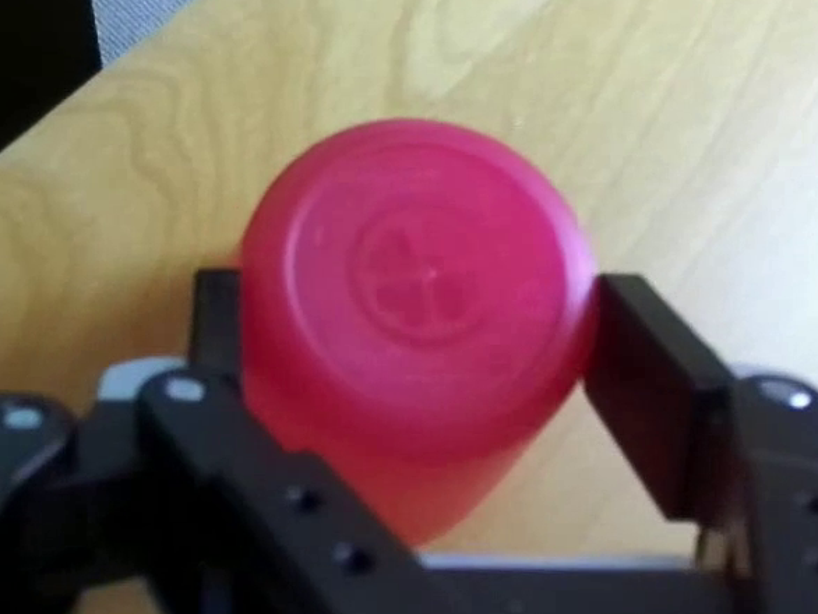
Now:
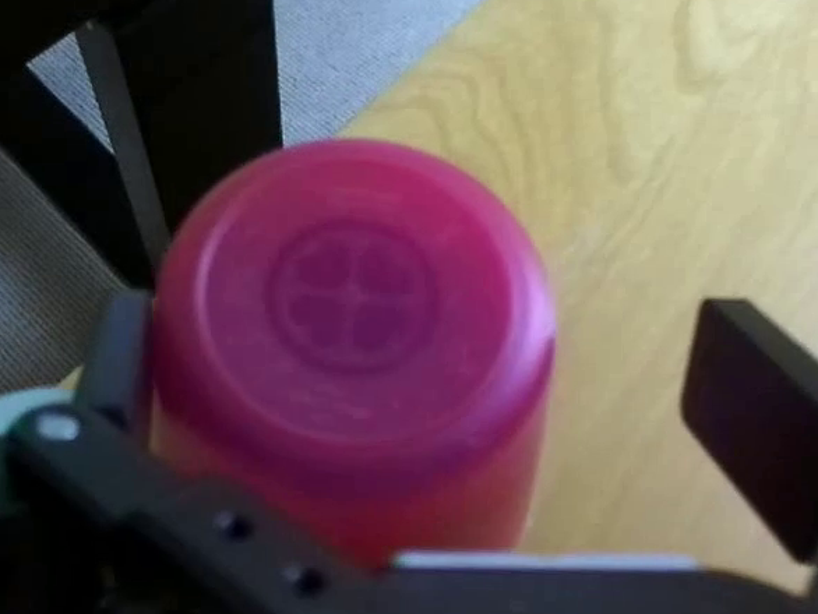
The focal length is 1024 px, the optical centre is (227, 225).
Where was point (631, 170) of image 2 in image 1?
hidden
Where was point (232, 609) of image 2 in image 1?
on the gripper
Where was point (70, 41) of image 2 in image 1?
out of view
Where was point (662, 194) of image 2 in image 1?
hidden
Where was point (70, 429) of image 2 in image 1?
on the gripper
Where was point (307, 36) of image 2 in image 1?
out of view
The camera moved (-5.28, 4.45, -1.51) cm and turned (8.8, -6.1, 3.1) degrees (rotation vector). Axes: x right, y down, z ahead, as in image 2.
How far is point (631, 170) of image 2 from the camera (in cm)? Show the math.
Same point in image 1: hidden, so can't triangulate
Estimated depth ≈ 26.4 cm
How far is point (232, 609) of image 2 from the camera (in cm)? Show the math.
Same point in image 1: it moves with the camera, so can't triangulate
Estimated depth ≈ 8.2 cm
